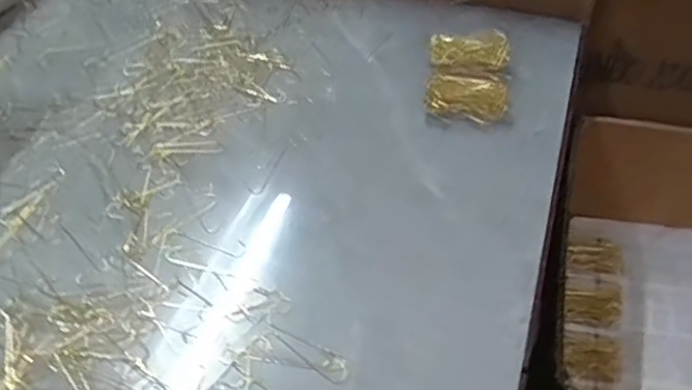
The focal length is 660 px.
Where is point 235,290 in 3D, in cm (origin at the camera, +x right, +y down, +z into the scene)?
(-7.8, 6.7, 46.4)

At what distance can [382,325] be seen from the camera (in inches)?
17.42

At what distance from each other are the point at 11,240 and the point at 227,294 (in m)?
0.18

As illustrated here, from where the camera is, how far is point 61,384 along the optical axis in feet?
1.37

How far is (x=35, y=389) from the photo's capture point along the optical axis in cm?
41.4

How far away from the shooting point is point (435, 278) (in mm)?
470

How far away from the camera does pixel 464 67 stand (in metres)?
0.62

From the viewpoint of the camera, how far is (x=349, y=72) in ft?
2.13

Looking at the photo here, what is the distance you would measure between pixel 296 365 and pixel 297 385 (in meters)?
0.01

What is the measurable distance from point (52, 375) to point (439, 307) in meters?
0.26

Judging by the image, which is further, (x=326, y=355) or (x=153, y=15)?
(x=153, y=15)

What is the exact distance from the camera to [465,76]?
2.007ft

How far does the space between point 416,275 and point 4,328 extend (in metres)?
0.28

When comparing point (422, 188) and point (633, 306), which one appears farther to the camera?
point (633, 306)

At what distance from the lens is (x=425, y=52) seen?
653mm

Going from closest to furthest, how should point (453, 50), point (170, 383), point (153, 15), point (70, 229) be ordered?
point (170, 383)
point (70, 229)
point (453, 50)
point (153, 15)

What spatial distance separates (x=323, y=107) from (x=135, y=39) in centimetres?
23.2

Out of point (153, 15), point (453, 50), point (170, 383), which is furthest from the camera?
point (153, 15)

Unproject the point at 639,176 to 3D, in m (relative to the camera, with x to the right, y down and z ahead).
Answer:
(0.328, -0.020, 0.736)

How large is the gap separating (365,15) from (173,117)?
0.23 metres

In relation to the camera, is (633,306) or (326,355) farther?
(633,306)

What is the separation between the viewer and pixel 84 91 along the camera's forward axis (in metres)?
0.64

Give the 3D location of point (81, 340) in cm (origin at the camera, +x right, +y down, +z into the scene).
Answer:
(-17.6, 9.7, 43.8)
